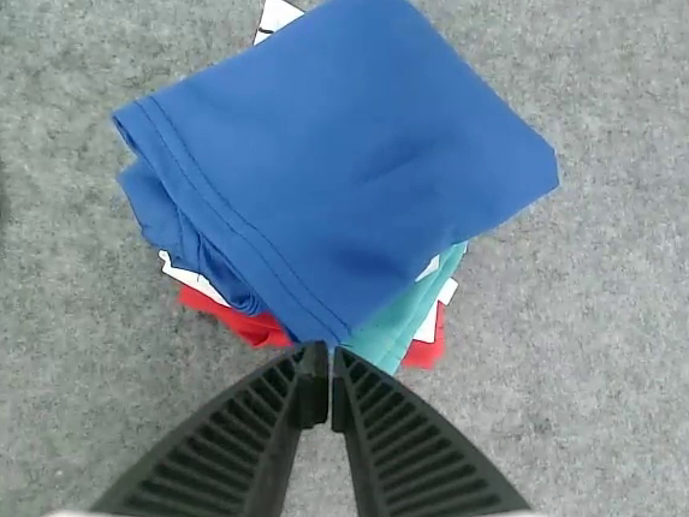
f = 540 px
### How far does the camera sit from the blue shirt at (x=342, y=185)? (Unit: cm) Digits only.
24.7

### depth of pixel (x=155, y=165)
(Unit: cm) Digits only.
23.7

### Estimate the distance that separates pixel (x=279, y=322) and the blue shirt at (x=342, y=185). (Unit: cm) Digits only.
6.9

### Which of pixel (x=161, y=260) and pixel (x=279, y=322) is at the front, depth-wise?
pixel (x=279, y=322)

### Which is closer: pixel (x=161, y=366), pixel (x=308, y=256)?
pixel (x=308, y=256)

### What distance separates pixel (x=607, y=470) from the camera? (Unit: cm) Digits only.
35.9

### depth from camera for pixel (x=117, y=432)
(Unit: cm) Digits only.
28.1

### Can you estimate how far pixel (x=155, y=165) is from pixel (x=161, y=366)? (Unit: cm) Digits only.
11.2

